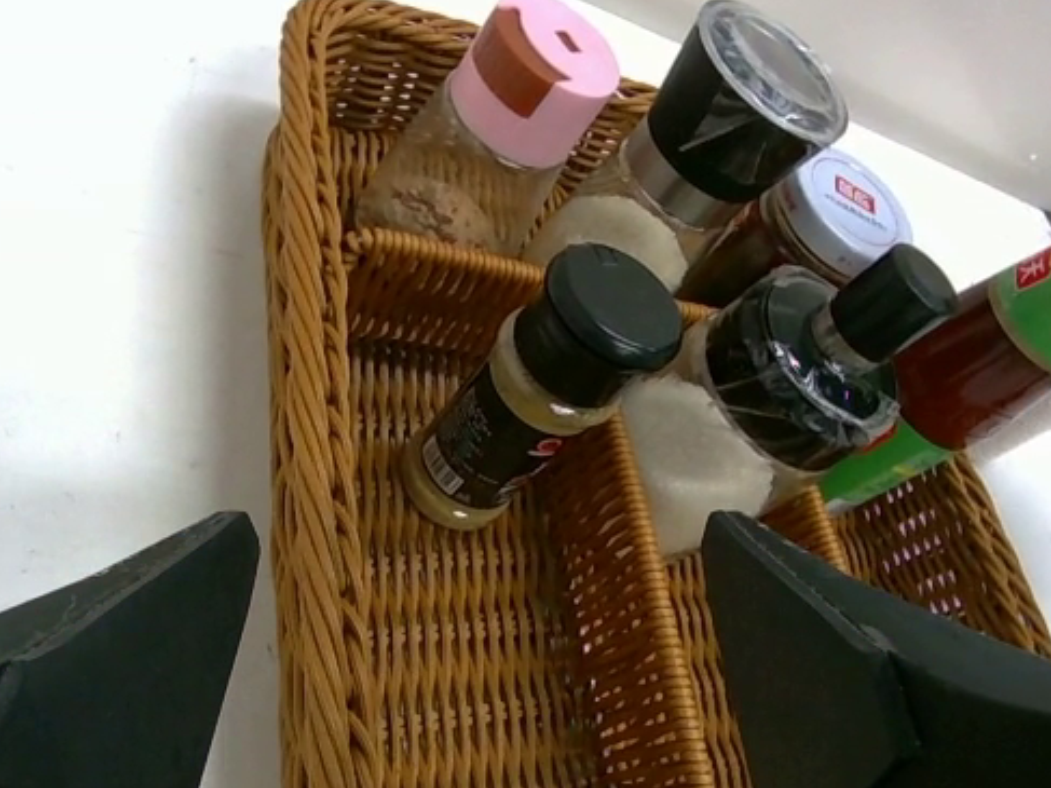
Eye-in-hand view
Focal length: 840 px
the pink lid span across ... 4.3cm
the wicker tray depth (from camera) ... 25.7cm
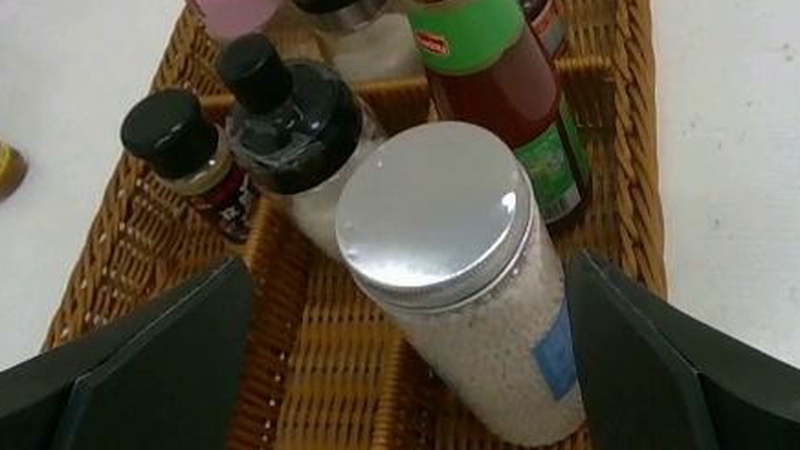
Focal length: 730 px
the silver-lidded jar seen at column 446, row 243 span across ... 5.2cm
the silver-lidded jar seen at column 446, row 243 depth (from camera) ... 20.1cm
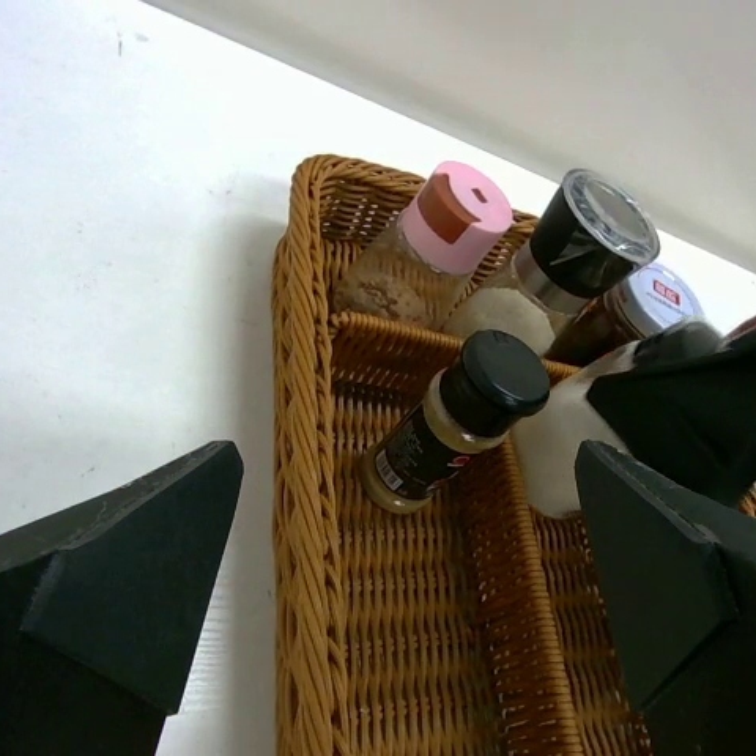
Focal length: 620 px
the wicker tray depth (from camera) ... 28.8cm
